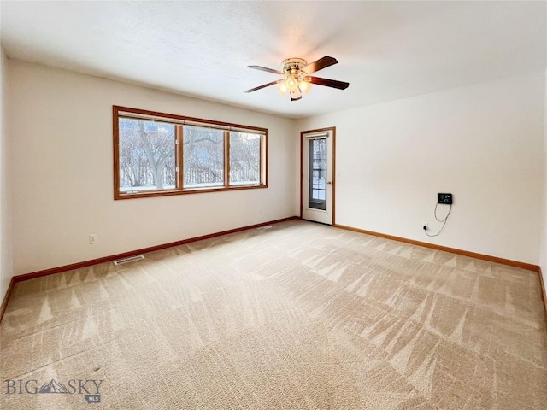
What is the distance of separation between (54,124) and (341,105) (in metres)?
4.35

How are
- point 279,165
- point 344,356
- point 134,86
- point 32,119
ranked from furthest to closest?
point 279,165
point 134,86
point 32,119
point 344,356

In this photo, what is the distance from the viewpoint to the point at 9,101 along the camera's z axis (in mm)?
2719

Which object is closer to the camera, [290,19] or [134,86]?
[290,19]

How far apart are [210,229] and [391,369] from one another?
3648 millimetres

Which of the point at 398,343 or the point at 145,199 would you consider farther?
the point at 145,199

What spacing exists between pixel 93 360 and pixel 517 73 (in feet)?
17.0

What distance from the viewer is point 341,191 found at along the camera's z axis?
531cm

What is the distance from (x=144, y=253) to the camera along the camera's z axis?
3787 mm

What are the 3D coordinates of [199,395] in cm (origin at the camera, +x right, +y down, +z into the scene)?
(-42, 108, 143)

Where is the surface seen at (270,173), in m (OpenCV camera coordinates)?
(-0.07, -0.70, 5.64)

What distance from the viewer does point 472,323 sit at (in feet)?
6.88

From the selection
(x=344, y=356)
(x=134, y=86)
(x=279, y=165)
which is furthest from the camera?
(x=279, y=165)

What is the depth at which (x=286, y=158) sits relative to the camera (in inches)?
236

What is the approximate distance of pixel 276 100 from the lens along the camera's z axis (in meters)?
4.38

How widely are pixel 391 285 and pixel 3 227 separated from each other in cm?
396

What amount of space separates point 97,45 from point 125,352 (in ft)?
9.12

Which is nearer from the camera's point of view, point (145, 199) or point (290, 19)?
point (290, 19)

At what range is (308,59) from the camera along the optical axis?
8.87ft

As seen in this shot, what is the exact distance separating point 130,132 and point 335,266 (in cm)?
345

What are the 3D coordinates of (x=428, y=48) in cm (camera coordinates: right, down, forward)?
(154, -155, 249)

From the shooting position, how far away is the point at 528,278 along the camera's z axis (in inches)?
117

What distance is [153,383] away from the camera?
151cm
